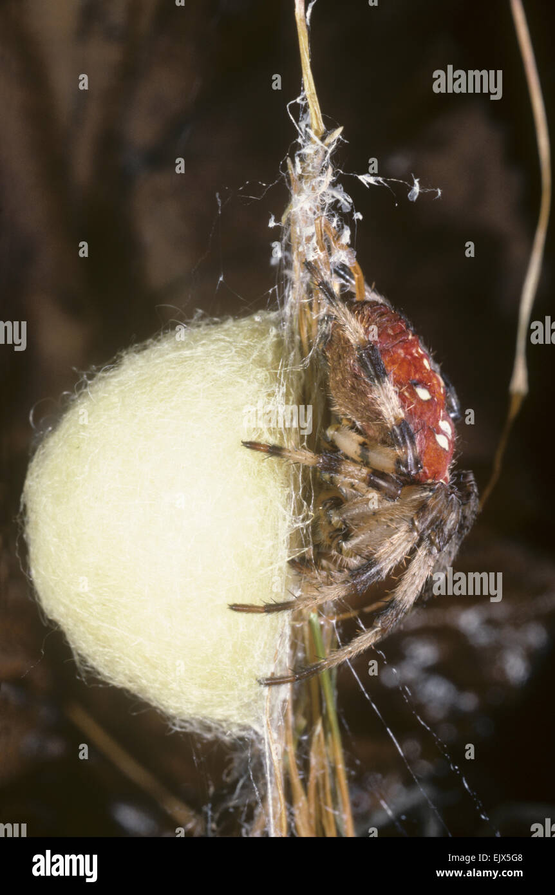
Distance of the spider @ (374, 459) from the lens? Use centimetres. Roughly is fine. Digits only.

4

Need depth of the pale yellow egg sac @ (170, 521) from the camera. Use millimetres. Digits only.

38

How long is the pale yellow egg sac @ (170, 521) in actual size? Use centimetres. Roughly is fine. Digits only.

2

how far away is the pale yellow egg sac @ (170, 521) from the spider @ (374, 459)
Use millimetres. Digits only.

12

